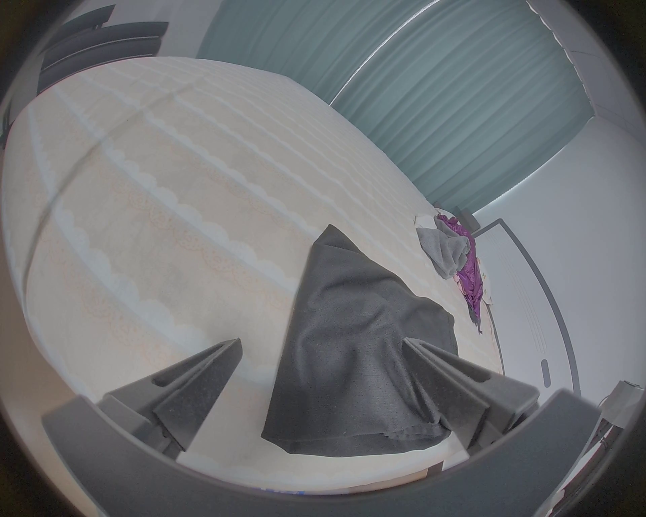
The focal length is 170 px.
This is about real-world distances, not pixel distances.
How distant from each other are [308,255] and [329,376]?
11.5cm

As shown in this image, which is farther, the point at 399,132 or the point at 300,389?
the point at 399,132

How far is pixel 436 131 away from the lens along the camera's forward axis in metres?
1.077

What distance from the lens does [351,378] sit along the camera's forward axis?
125 millimetres

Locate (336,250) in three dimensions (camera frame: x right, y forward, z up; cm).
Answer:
(1.5, 18.6, 0.9)

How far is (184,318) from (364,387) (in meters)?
0.148

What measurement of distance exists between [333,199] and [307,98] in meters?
0.857

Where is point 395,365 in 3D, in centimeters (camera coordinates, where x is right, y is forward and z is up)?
(7.5, 15.6, -11.0)

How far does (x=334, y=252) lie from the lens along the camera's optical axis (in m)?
0.184

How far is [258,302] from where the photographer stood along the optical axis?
0.420ft

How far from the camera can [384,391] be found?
131 mm

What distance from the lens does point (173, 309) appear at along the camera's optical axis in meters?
0.088

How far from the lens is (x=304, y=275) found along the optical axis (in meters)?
0.167

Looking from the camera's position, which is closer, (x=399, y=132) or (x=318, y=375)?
(x=318, y=375)

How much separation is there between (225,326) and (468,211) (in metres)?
2.115

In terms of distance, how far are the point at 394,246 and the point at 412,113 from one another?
1.459m

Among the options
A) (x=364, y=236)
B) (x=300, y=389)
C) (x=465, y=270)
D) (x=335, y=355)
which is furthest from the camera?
(x=465, y=270)

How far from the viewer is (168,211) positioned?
11.1 cm

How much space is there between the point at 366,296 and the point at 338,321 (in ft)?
0.167

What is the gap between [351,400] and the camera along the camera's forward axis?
116mm

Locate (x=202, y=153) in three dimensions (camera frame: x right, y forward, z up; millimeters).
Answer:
(-138, 156, 120)

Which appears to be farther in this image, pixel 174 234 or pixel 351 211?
pixel 351 211

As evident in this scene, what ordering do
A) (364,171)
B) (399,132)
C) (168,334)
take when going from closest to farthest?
(168,334)
(364,171)
(399,132)
